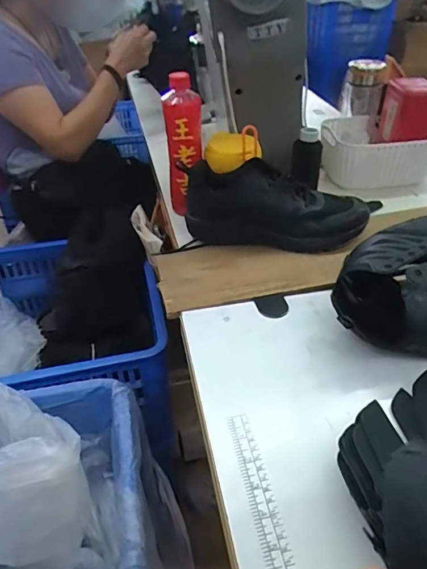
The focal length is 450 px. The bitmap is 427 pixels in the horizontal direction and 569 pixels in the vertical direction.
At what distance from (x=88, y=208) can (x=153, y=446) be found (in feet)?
2.059

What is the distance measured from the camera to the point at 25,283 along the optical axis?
1.053m

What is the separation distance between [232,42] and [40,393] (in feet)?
2.045

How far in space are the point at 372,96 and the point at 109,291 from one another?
614mm

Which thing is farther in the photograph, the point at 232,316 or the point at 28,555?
the point at 232,316

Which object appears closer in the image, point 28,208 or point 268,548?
point 268,548

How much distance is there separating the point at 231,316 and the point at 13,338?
2.204 feet

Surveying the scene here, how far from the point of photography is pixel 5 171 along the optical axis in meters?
1.064

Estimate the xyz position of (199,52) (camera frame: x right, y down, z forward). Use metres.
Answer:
(-0.033, -0.554, 1.078)

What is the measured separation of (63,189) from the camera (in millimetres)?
1105

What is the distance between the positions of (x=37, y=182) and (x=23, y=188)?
0.049 metres

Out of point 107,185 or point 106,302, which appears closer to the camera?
point 106,302

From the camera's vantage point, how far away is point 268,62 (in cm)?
75.5

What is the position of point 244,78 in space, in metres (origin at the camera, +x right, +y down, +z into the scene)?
(0.051, -0.342, 0.751)

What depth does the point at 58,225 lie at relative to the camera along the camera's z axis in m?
1.246

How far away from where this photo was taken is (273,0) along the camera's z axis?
0.651m

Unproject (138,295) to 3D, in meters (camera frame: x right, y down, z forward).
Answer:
(-0.144, 0.020, 0.865)

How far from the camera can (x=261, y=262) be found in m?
0.653

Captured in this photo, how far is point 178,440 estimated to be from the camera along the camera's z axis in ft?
3.836

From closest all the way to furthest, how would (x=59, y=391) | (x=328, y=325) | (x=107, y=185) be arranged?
(x=328, y=325)
(x=59, y=391)
(x=107, y=185)

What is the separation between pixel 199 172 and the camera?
2.311 ft

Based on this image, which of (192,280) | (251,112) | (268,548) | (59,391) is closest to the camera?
(268,548)

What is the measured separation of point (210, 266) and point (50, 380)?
0.340 meters
